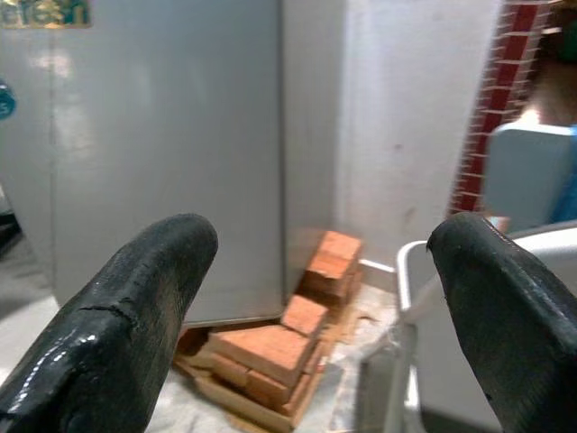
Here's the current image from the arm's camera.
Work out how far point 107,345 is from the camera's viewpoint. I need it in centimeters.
approximately 5.6 cm

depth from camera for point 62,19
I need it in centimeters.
approximately 46.3 cm

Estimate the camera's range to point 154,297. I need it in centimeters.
approximately 6.7 cm

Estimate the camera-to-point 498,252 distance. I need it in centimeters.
approximately 7.6 cm

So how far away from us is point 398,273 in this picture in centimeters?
approximately 60.6 cm

